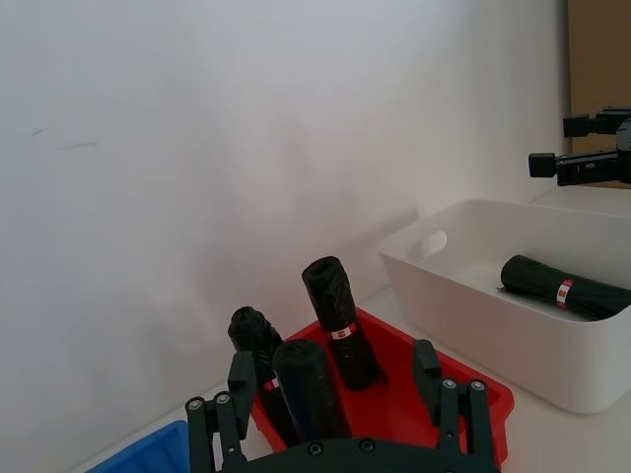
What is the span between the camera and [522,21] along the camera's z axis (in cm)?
69.3

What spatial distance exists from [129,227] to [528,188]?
2.406 ft

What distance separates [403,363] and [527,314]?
0.477 feet

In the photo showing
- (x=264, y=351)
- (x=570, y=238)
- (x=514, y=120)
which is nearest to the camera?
(x=264, y=351)

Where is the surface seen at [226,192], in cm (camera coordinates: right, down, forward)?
(-11.6, -4.9, 49.8)

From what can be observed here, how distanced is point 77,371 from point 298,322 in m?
0.286

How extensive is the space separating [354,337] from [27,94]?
417 millimetres

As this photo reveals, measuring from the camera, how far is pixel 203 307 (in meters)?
0.508

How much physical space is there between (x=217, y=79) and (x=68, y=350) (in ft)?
1.183

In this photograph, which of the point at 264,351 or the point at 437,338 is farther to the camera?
the point at 437,338

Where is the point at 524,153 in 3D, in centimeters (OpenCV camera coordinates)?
(40.7, -15.3, 76.0)

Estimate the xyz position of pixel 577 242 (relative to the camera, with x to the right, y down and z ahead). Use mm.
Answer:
(320, 15, 474)

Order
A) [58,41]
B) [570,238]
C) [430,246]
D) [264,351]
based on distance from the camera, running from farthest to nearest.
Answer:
[430,246] → [570,238] → [58,41] → [264,351]

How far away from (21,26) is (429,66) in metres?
0.528

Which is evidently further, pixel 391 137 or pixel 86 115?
pixel 391 137

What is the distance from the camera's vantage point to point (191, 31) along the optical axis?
0.447 m

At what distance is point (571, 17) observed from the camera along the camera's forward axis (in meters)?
0.704

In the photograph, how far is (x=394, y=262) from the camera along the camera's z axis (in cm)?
49.1

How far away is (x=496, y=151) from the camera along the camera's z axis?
720mm

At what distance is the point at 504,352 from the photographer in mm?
385

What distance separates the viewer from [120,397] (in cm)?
47.6

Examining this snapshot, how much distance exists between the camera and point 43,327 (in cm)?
42.4
